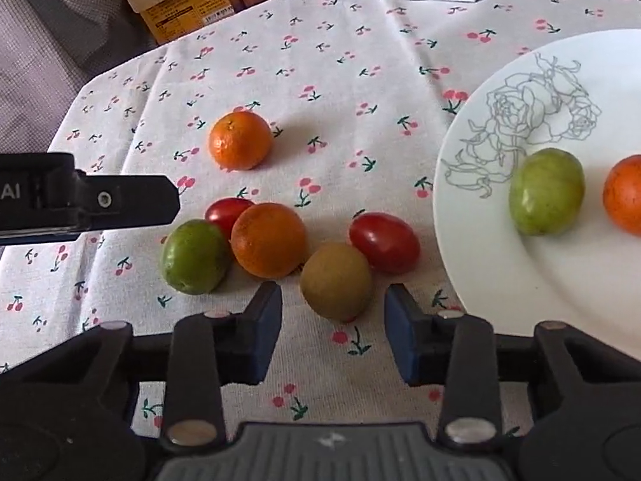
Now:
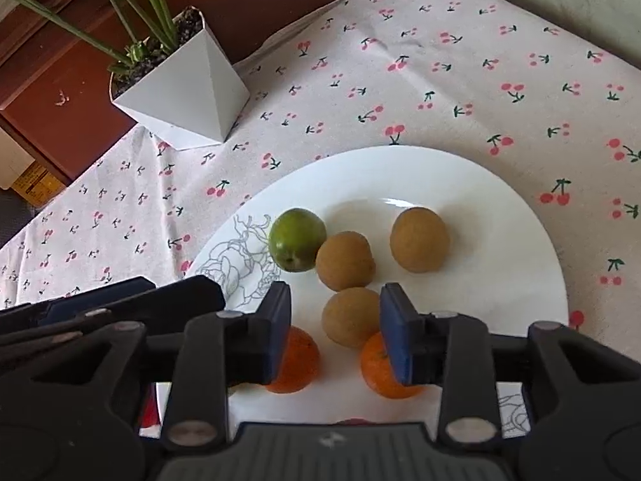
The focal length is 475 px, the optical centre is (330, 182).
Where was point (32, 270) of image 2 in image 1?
[177, 82]
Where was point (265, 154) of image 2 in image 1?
[538, 19]
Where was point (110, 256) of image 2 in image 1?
[314, 76]
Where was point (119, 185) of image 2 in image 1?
[323, 17]
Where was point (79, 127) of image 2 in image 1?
out of view
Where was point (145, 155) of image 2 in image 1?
out of view
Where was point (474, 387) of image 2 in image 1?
on the gripper
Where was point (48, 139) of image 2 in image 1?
out of view
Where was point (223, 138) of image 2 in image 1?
out of view
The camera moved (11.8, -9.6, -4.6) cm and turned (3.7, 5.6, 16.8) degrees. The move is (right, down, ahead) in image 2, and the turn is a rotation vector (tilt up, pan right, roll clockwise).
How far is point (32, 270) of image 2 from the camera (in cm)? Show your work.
Match in image 1: (177, 82)
Lens distortion: too large to triangulate
Depth ~ 38.0 cm
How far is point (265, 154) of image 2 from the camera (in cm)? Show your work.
Match in image 1: (538, 19)
Lens distortion: too large to triangulate
Depth ~ 33.2 cm
